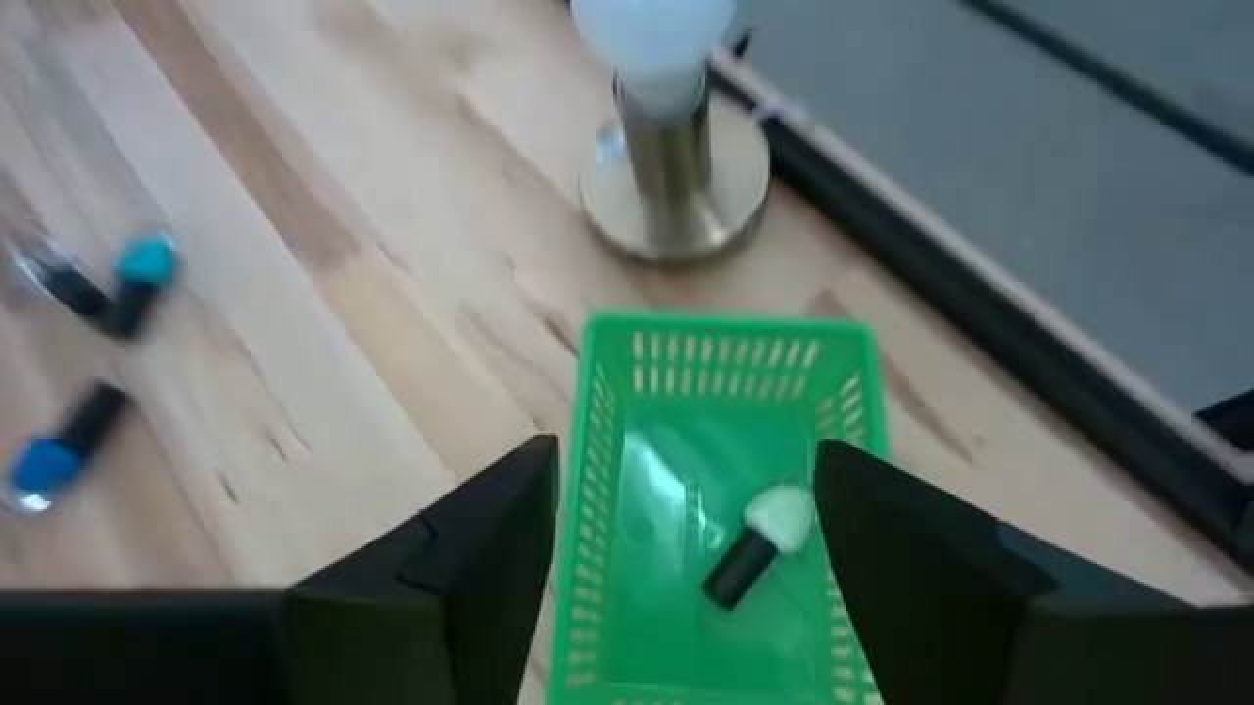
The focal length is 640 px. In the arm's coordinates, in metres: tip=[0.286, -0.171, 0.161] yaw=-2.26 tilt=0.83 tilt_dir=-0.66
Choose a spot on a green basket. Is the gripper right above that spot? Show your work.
Green basket: pixel (608, 488)
Where the gripper would land: (666, 586)
Offset right in the image ~ -0.023 m
Offset up in the image ~ 0.036 m
Image right, in the arm's axes = (cos(yaw), sin(yaw)) = (cos(-2.26), sin(-2.26)) = (-0.636, -0.772)
Image up, in the arm's axes = (-sin(yaw), cos(yaw)) = (0.772, -0.636)
Move = offset right * image right + offset up * image up = -0.023 * (-0.636, -0.772) + 0.036 * (0.772, -0.636) = (0.042, -0.005) m
Goal = tip + move = (0.286, -0.171) + (0.042, -0.005) = (0.328, -0.176) m
Length of the move = sqrt(0.042**2 + (-0.005)**2) = 0.042 m
Lined up (within 0.02 m)? 0.042 >= 0.02, so no
